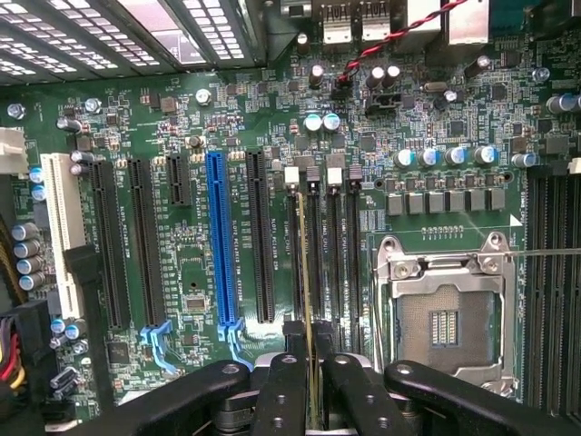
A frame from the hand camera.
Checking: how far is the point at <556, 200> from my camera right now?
It's about 0.182 m away.
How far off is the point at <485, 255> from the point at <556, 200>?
roughly 0.046 m
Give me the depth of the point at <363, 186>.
Roughly 0.190 m from the viewpoint.
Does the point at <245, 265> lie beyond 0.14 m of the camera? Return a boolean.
True
